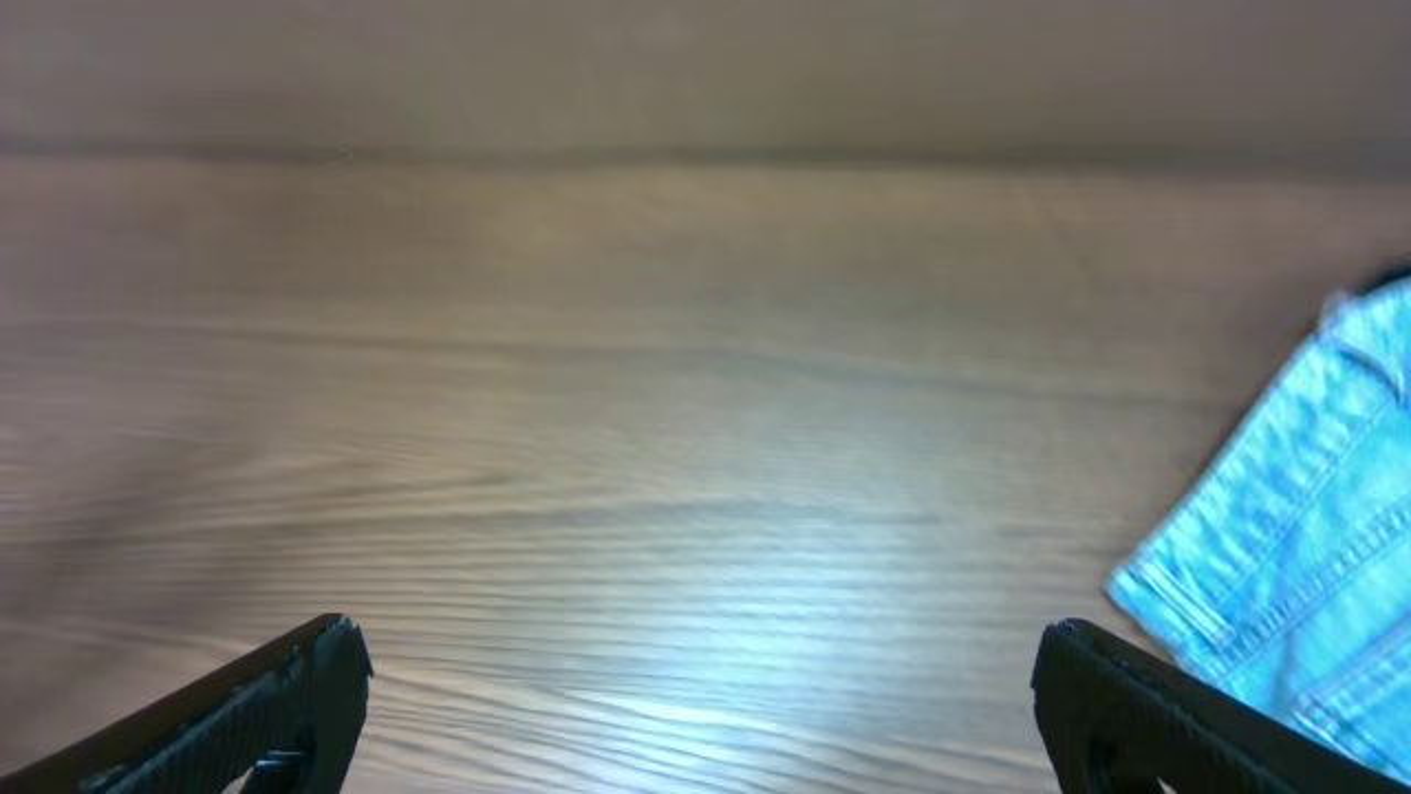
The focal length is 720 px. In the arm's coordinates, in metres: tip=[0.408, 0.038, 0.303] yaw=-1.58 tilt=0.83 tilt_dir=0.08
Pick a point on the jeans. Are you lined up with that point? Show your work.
Jeans: pixel (1266, 581)
Where the gripper would land, going straight down: (756, 686)
Gap right in the picture ≈ 0.243 m
Gap up in the picture ≈ 0.045 m
Picture right, in the arm's axes = (cos(yaw), sin(yaw)) = (cos(-1.58), sin(-1.58)) = (-0.009, -1.000)
Picture up, in the arm's axes = (-sin(yaw), cos(yaw)) = (1.000, -0.009)
Move = gap right × picture right + gap up × picture up = 0.243 × (-0.009, -1.000) + 0.045 × (1.000, -0.009) = (0.043, -0.243) m
New position = tip + move = (0.408, 0.038) + (0.043, -0.243) = (0.451, -0.205) m
Length of the move = √(0.043² + (-0.243)²) = 0.247 m
Lined up (within 0.02 m)? 0.247 ≥ 0.02, so no
